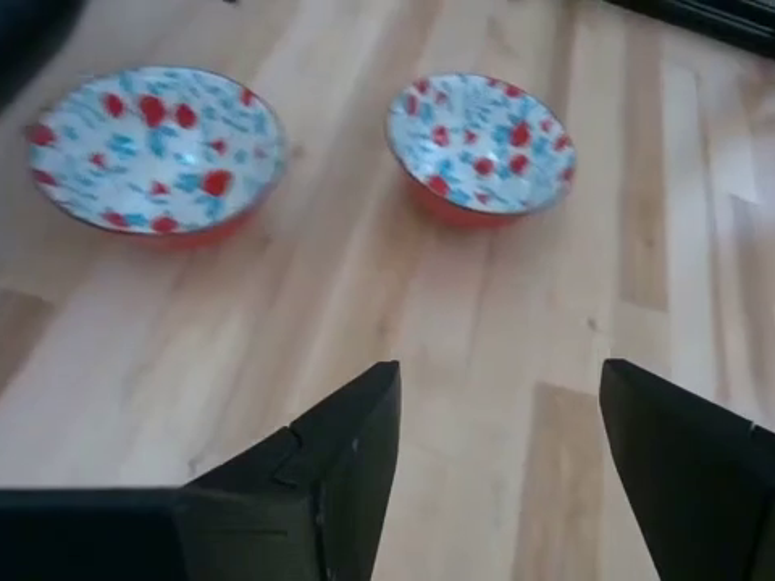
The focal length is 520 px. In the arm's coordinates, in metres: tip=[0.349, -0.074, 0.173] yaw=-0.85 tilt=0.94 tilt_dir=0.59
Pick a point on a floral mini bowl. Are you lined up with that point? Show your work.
Floral mini bowl: pixel (159, 147)
Where the gripper would land, going straight down: (411, 532)
Offset right in the image ~ -0.171 m
Offset up in the image ~ 0.204 m
Image right, in the arm's axes = (cos(yaw), sin(yaw)) = (cos(-0.85), sin(-0.85)) = (0.660, -0.751)
Image up, in the arm's axes = (-sin(yaw), cos(yaw)) = (0.751, 0.660)
Move = offset right * image right + offset up * image up = -0.171 * (0.660, -0.751) + 0.204 * (0.751, 0.660) = (0.040, 0.263) m
Goal = tip + move = (0.349, -0.074) + (0.040, 0.263) = (0.389, 0.189) m
Length of the move = sqrt(0.040**2 + 0.263**2) = 0.266 m
Lined up (within 0.02 m)? 0.266 >= 0.02, so no
